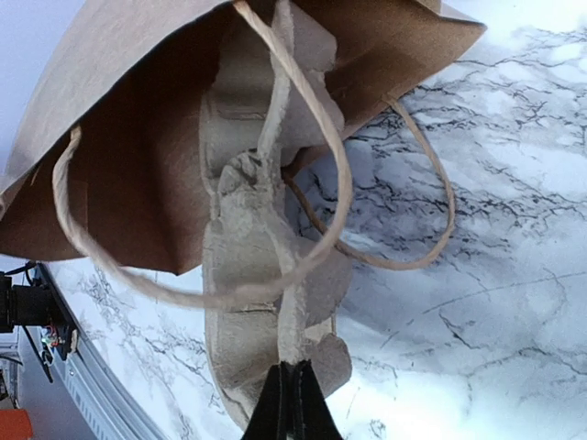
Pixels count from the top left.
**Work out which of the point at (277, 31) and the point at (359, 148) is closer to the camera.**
The point at (277, 31)

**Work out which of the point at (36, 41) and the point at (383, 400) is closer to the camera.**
The point at (383, 400)

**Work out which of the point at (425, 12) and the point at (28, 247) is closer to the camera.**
The point at (28, 247)

